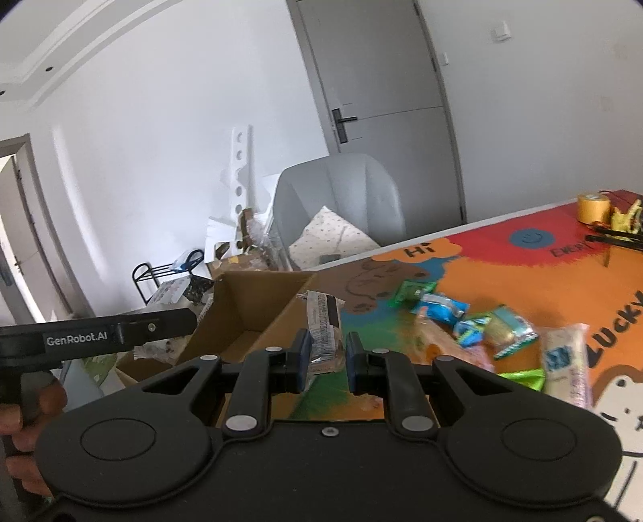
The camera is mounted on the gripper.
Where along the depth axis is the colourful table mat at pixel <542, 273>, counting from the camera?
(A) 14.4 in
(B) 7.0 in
(A)
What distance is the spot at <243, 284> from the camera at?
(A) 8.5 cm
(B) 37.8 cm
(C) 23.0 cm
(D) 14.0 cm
(B)
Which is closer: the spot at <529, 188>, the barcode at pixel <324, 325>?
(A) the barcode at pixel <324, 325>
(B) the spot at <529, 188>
(A)
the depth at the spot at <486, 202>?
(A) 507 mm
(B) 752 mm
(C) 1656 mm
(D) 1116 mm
(C)
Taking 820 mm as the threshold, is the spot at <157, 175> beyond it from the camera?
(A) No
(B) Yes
(B)
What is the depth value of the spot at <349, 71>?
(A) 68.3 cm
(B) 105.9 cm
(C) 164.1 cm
(C)
